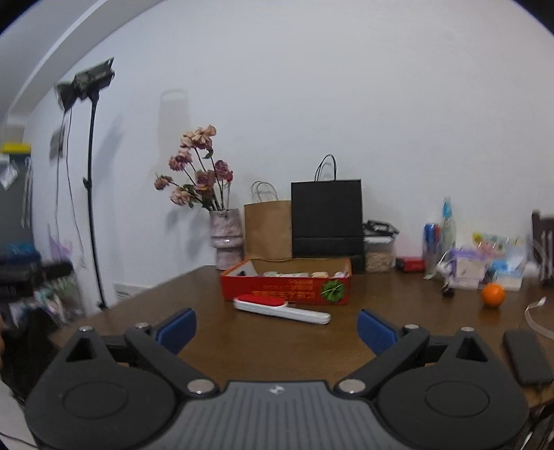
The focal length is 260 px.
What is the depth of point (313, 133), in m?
0.947
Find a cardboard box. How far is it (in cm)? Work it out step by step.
Position in the image: (243, 278)
Edges: (221, 282), (350, 281)
Span in pixels = sqrt((350 - 221)^2 + (282 - 281)^2) = 129 px
Real span ≈ 32.7 cm
Depth = focal length * real span / span in pixels = 260 * 32.7 / 129 = 65.9 cm
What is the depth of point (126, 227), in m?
1.310
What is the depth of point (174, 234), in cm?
121.2
